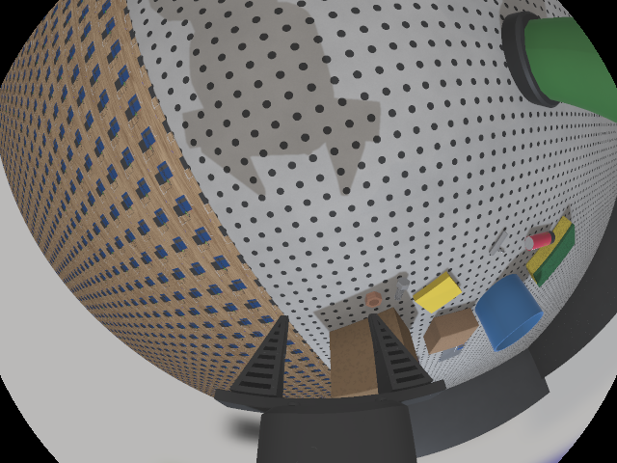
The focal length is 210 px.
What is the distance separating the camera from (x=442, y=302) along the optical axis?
0.688 ft

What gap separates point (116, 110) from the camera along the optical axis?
63.9cm

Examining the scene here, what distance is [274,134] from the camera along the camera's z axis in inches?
5.01

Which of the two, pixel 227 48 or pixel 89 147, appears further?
pixel 89 147

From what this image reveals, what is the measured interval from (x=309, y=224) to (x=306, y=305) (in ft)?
0.338

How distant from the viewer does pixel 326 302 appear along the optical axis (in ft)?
0.715

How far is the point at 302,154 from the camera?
0.135 metres

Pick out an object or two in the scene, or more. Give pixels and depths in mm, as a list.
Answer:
- bolt (401, 286): 187 mm
- nut (372, 296): 202 mm
- battery (539, 240): 149 mm
- box (360, 355): 202 mm
- tile (438, 293): 200 mm
- mug (507, 312): 171 mm

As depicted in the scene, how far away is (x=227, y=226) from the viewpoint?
0.167 meters

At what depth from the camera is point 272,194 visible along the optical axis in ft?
0.496

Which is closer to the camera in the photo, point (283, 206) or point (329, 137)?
point (329, 137)

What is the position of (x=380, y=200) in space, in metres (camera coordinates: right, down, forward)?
(0.054, -0.023, 0.151)

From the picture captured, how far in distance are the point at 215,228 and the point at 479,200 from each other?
3.562 feet

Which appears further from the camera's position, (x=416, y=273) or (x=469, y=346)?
(x=469, y=346)

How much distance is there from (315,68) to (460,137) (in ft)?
0.373

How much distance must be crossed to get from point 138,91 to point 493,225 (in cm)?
127.2

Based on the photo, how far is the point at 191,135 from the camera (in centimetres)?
12.5

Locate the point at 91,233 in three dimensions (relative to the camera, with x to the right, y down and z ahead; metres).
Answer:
(-1.800, 0.020, 1.089)
